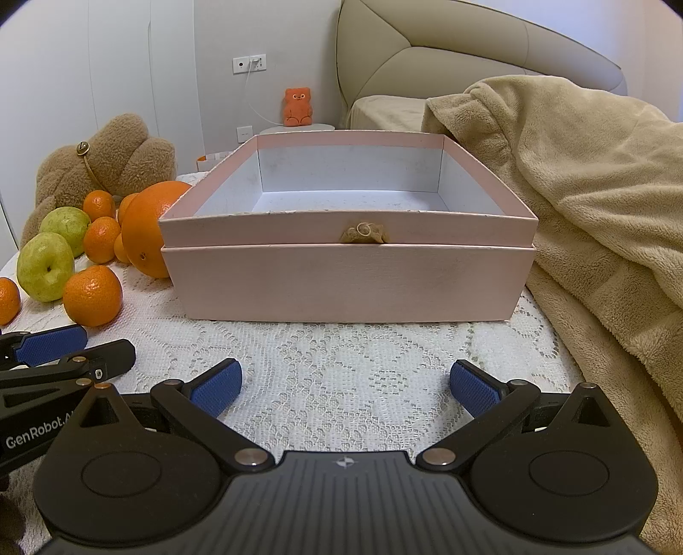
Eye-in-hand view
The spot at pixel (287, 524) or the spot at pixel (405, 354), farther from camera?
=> the spot at pixel (405, 354)
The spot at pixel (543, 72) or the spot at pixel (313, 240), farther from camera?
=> the spot at pixel (543, 72)
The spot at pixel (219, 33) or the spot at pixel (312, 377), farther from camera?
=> the spot at pixel (219, 33)
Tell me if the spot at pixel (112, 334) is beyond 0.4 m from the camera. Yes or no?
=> no
